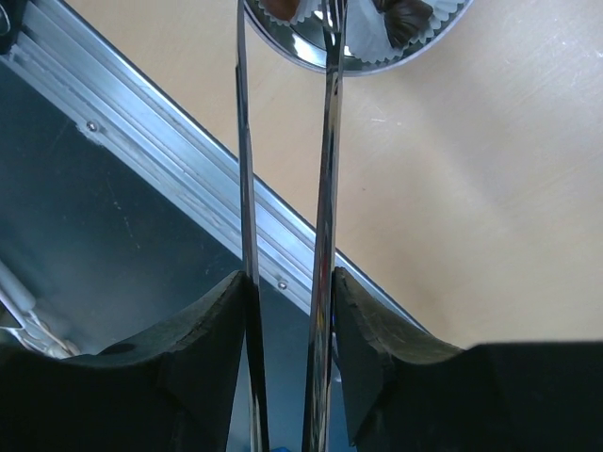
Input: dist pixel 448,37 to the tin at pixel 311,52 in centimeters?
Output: I get 9.0 cm.
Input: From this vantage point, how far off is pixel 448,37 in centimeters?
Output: Pixel 448,37 sits about 23.4 cm away.
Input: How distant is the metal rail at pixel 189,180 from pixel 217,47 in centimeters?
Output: Looks like 12.5 cm.
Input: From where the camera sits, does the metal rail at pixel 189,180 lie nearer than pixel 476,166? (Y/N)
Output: N.
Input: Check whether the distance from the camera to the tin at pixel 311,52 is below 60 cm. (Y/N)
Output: Y.
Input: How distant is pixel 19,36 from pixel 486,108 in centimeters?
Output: I get 37.9 cm.
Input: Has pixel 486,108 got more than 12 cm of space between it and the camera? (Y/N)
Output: Y.
